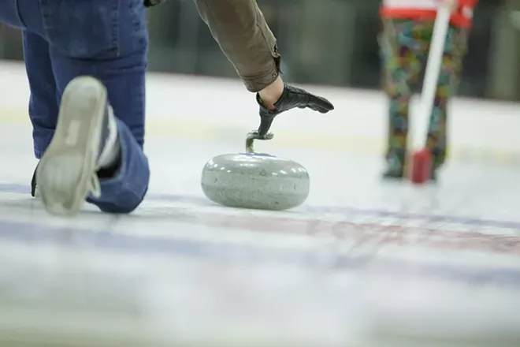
In camera coordinates, the white sneaker at (74, 147) has a depth of 2.4 m.
Between the black glove at (288, 104) and the spot at (50, 19), the one closer to the camera is the spot at (50, 19).
From the lens, the curling stone at (255, 180) is about 3.2 m away.
The depth of the spot at (79, 147) is 2.4 m.
The spot at (226, 178) is at a depth of 3.3 m.
